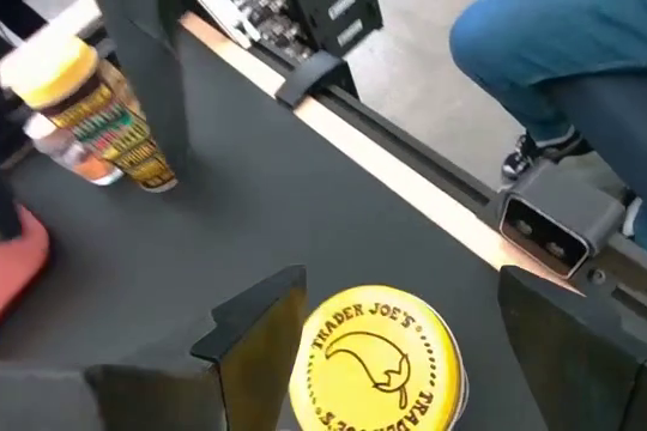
gripper has to go left to reach the yellow-lidded spice jar at pixel [59, 84]? Write 1 for yes and 0 for no. Answer: 1
Please estimate how far the yellow-lidded spice jar at pixel [59, 84] lies ahead of the gripper tips along its pointing axis. Answer in centimetres. Number only. Answer: 13.8
